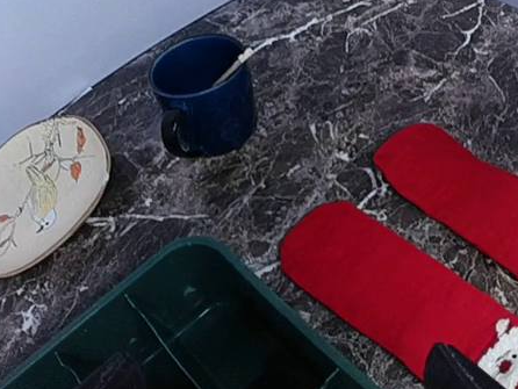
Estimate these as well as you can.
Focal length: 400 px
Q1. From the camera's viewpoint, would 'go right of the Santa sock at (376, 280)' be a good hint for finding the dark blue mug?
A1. No.

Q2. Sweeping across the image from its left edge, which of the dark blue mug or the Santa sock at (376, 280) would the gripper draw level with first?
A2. The dark blue mug.

